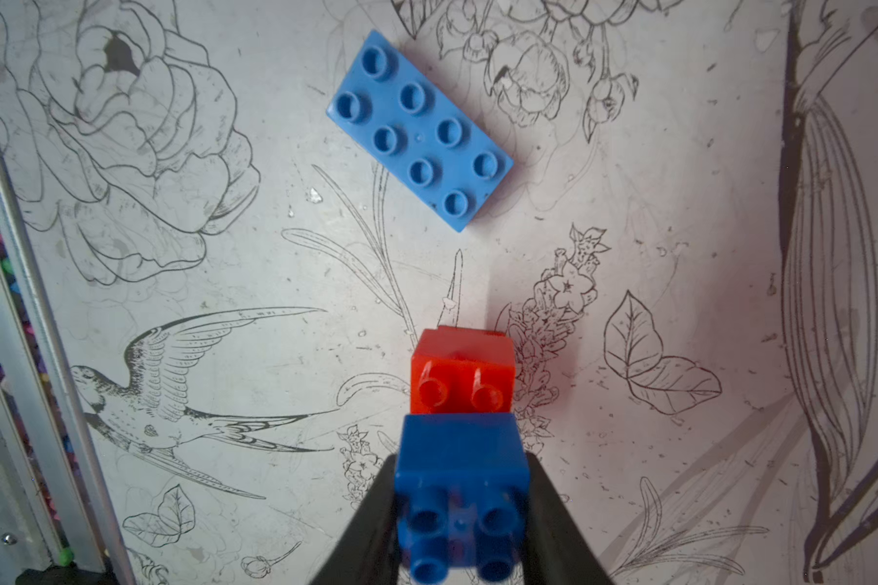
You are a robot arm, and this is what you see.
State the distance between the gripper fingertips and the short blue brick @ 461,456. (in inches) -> 0.7 in
